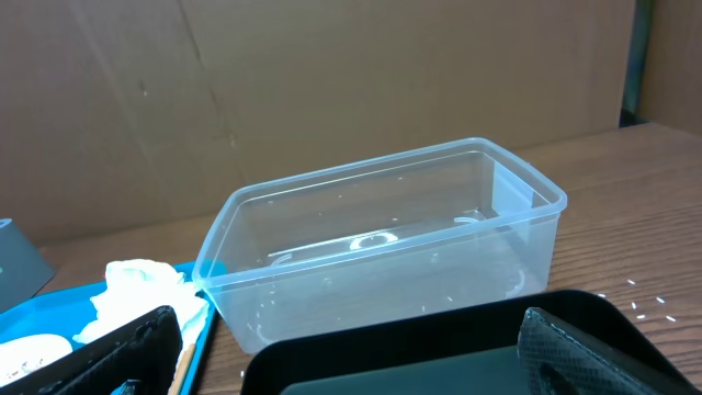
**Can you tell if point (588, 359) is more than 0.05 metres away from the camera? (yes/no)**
yes

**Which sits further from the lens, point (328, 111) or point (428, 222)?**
point (328, 111)

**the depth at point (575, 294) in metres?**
0.263

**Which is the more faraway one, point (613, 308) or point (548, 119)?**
point (548, 119)

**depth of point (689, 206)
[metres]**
0.392

